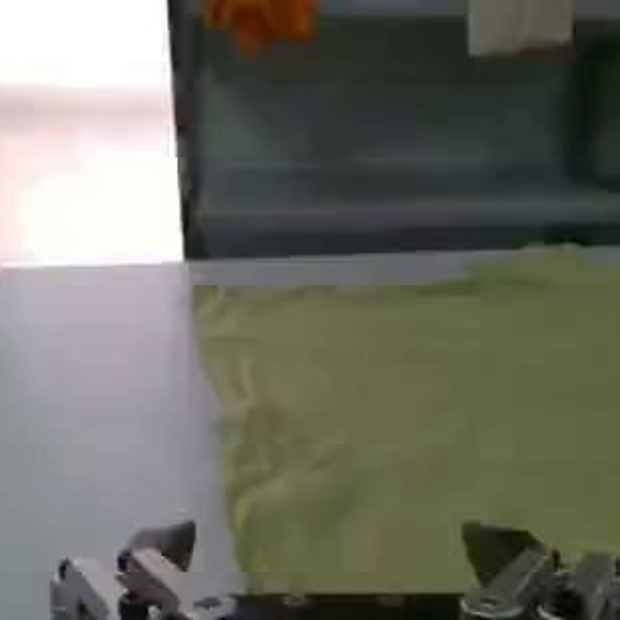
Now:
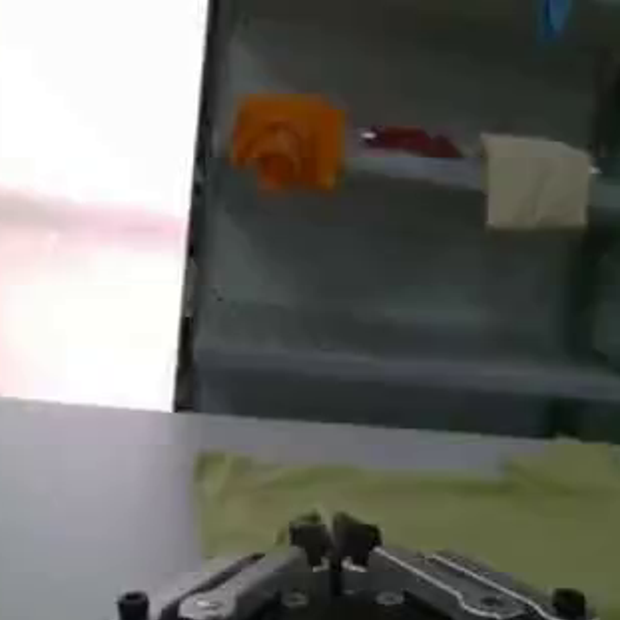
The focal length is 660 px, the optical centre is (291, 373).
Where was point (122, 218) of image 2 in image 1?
[111, 101]
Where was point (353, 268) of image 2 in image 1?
[345, 121]
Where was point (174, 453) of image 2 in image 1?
[175, 291]
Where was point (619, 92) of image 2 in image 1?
out of view
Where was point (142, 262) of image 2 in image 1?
[138, 144]
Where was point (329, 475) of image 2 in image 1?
[311, 293]
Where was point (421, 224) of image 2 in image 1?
[409, 65]
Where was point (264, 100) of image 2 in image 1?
out of view
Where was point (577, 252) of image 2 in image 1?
[571, 79]
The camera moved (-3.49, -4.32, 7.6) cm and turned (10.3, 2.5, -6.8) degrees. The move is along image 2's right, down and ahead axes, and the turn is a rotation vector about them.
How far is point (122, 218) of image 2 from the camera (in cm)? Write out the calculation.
Same point in image 1: (111, 101)
Lens distortion: small
Without the rotation = (111, 101) rotated by (-10.3, -2.5, 6.8) degrees = (116, 209)
Disparity in y = 209 − 218 = -9 px, too small to triangulate
Depth ≈ 162.6 cm
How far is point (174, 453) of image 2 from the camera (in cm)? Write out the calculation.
Same point in image 1: (175, 291)
Lens distortion: small
Without the rotation = (175, 291) rotated by (-10.3, -2.5, 6.8) degrees = (150, 395)
Disparity in y = 395 − 453 = -58 px
Pixels from centre = 395 − 373 = 22 px
Depth = (focal length × move down − pixels from centre × move ahead) ÷ disparity = (660 × (-4.32) − 22 × 7.6) ÷ (-58) = (-2851.2 − 167.2) ÷ (-58) = -3018.4 ÷ (-58) = 52.0 cm
